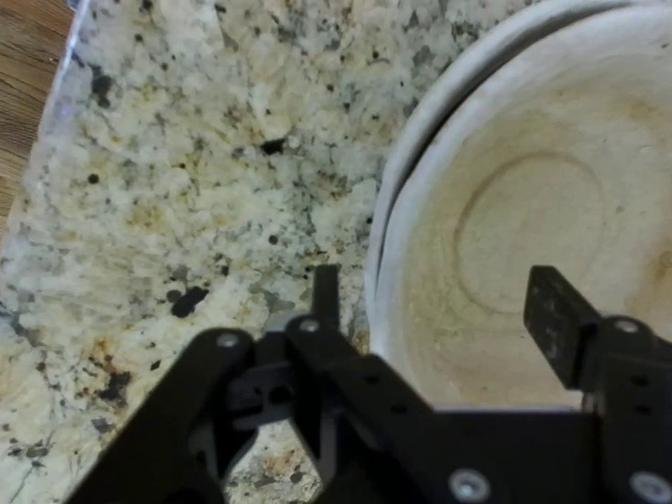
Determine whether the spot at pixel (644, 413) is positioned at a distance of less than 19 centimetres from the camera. Yes
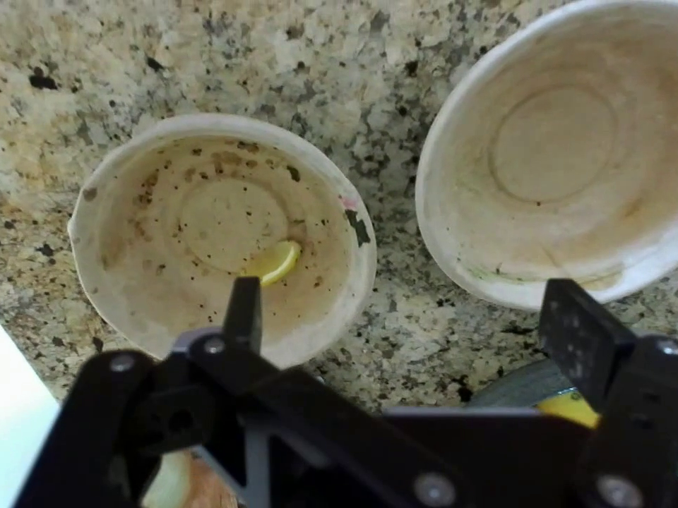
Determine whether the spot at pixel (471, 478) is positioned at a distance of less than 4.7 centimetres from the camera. No
